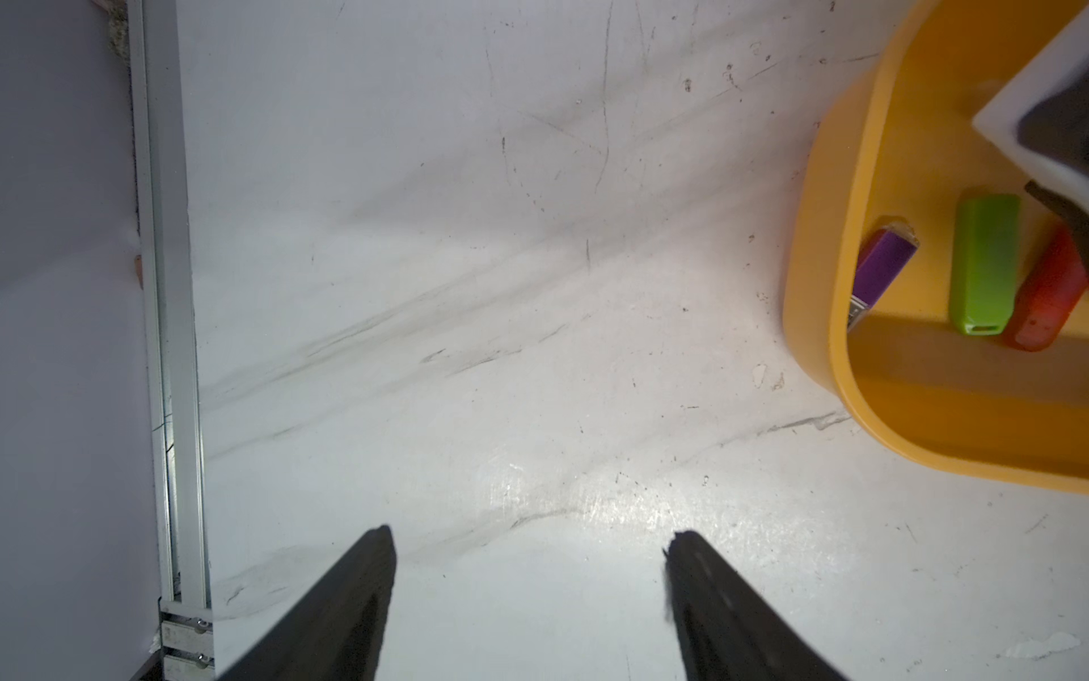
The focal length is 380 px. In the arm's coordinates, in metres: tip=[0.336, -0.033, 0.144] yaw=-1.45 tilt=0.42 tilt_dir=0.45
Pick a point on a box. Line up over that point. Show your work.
Box: pixel (825, 330)
Going straight down, the gripper lands at: (569, 413)
Offset right in the picture ~ 0.097 m
Offset up in the picture ~ 0.049 m
Picture right, in the arm's axes = (cos(yaw), sin(yaw)) = (cos(-1.45), sin(-1.45)) = (0.121, -0.993)
Picture up, in the arm's axes = (-sin(yaw), cos(yaw)) = (0.993, 0.121)
Move = offset right * picture right + offset up * picture up = 0.097 * (0.121, -0.993) + 0.049 * (0.993, 0.121) = (0.060, -0.090) m
New position = tip + move = (0.336, -0.033) + (0.060, -0.090) = (0.396, -0.123) m
Distance to move = sqrt(0.060**2 + (-0.090)**2) = 0.108 m
Already lined up (within 0.02 m)? 0.108 >= 0.02, so no
